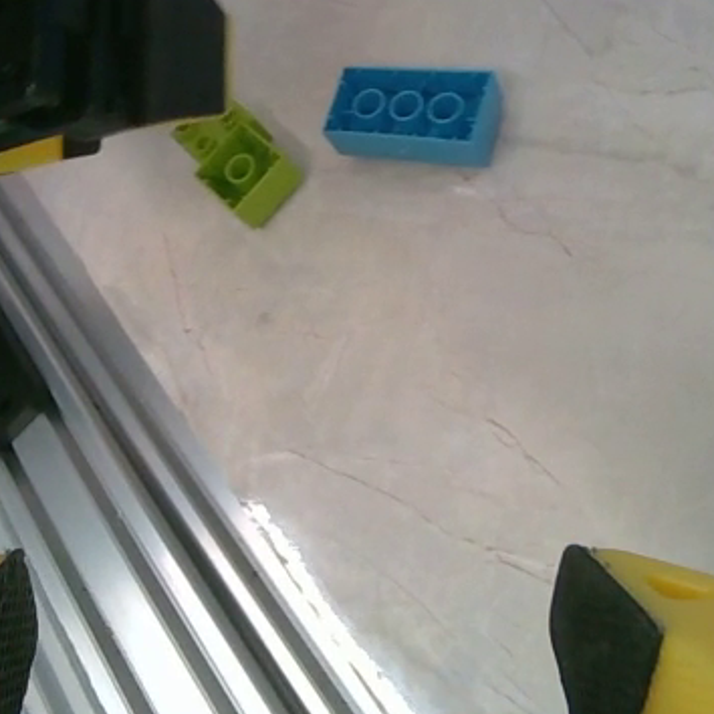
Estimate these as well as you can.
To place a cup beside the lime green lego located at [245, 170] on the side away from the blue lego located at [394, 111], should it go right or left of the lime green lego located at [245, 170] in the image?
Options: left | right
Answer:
left
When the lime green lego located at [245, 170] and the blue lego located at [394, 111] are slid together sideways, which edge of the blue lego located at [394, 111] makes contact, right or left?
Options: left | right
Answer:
left
